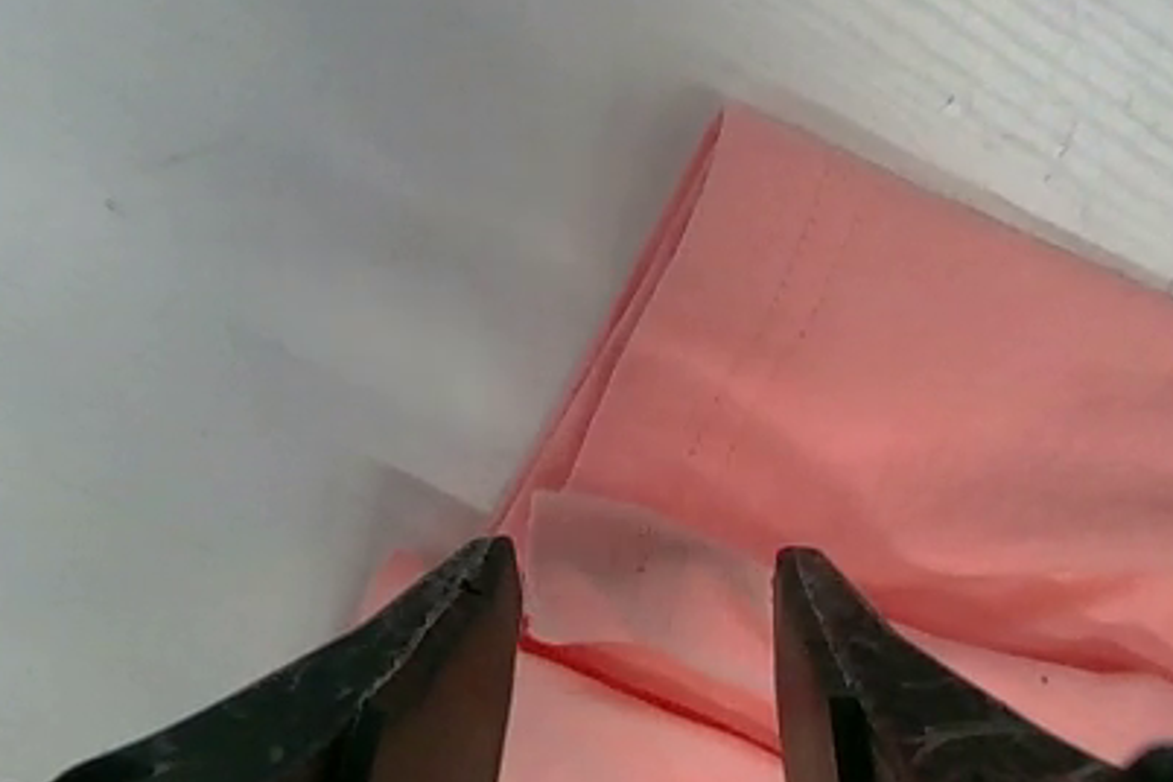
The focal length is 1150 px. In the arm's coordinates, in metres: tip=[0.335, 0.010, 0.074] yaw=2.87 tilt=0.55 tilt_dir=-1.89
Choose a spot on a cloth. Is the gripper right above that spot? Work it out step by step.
Cloth: at (1159, 535)
Going straight down, the gripper lands at: (644, 447)
Gap right in the picture ≈ 0.091 m
Gap up in the picture ≈ -0.016 m
Picture right, in the arm's axes = (cos(yaw), sin(yaw)) = (cos(2.87), sin(2.87)) = (-0.963, 0.268)
Picture up, in the arm's axes = (-sin(yaw), cos(yaw)) = (-0.268, -0.963)
Move = gap right · picture right + gap up · picture up = 0.091 · (-0.963, 0.268) + (-0.016) · (-0.268, -0.963) = (-0.083, 0.040) m
Target = tip + move = (0.335, 0.010) + (-0.083, 0.040) = (0.252, 0.050) m
Distance to move = √((-0.083)² + 0.040²) = 0.092 m
Lined up (within 0.02 m)? 0.092 ≥ 0.02, so no
